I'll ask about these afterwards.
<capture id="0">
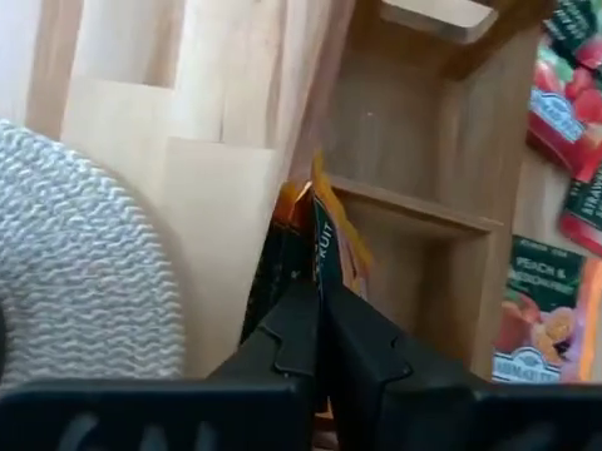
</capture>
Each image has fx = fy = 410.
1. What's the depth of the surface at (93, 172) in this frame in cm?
15.7 centimetres, roughly.
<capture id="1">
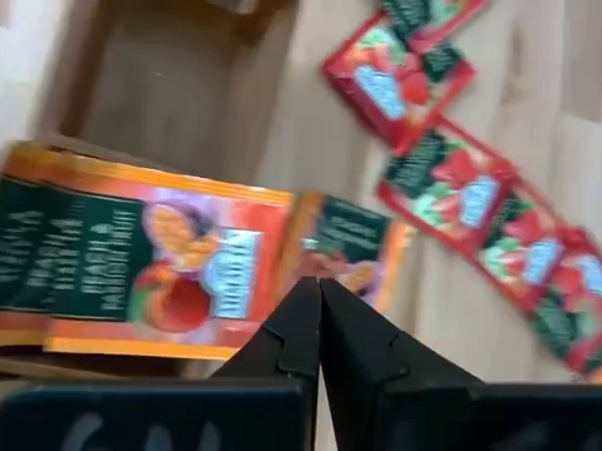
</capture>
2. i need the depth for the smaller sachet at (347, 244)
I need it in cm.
Around 21.7 centimetres.
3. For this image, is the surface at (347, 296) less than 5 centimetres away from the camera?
No
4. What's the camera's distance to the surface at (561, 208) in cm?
The camera is 27.1 centimetres from the surface at (561, 208).
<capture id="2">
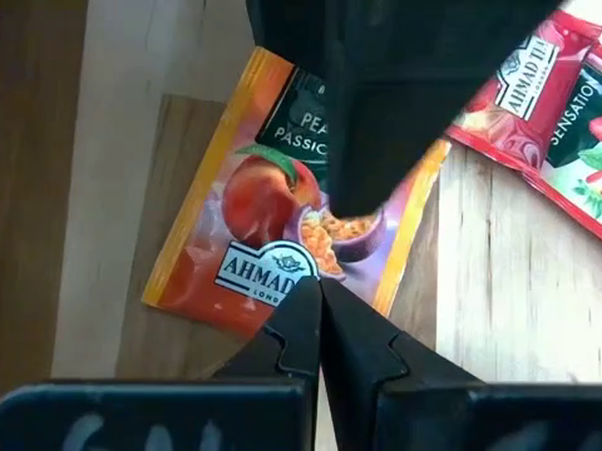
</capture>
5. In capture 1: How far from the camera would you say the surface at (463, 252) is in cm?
Depth: 24.2 centimetres.
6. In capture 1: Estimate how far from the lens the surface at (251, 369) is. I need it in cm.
About 5.9 centimetres.
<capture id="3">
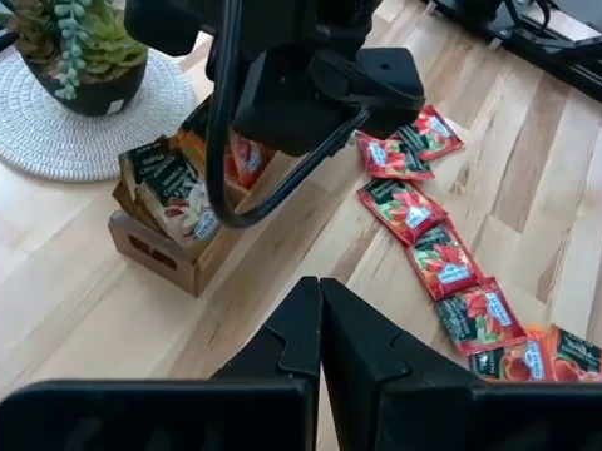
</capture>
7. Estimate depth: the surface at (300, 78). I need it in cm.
It's about 20.3 centimetres away.
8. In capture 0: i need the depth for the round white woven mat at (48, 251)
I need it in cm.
Maybe 14.9 centimetres.
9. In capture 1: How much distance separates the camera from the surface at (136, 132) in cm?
The surface at (136, 132) sits about 18.0 centimetres away.
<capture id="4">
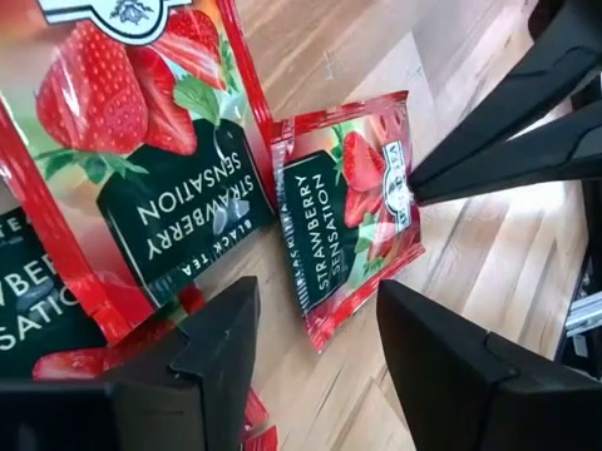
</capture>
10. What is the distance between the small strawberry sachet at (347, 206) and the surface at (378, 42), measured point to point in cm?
6.2 centimetres or so.
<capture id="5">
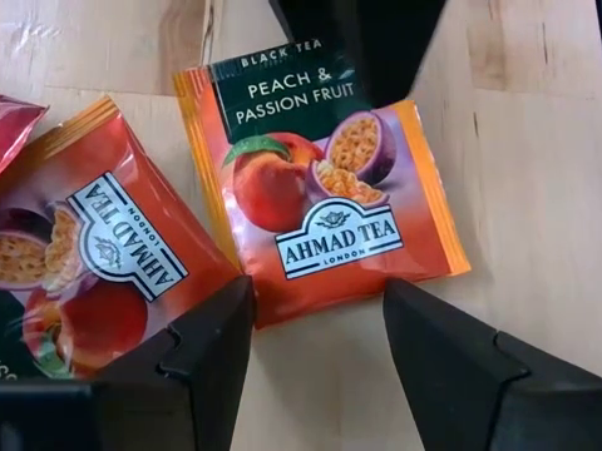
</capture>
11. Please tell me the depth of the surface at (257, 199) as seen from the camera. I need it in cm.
I'd say 10.5 centimetres.
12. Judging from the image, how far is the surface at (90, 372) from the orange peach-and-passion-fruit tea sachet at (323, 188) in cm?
Looks like 7.0 centimetres.
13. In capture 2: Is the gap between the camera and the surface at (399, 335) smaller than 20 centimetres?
Yes
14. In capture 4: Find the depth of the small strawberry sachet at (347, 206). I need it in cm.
The small strawberry sachet at (347, 206) sits about 12.4 centimetres away.
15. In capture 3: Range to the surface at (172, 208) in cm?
Looks like 29.0 centimetres.
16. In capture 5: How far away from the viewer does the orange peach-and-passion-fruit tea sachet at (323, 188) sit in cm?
Around 10.7 centimetres.
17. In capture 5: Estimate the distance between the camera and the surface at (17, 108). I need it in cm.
Roughly 9.7 centimetres.
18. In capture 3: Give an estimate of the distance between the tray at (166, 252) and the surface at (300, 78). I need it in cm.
Around 15.9 centimetres, point to point.
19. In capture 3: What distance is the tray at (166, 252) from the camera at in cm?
Estimated at 28.9 centimetres.
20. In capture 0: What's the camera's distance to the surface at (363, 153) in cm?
18.0 centimetres from the camera.
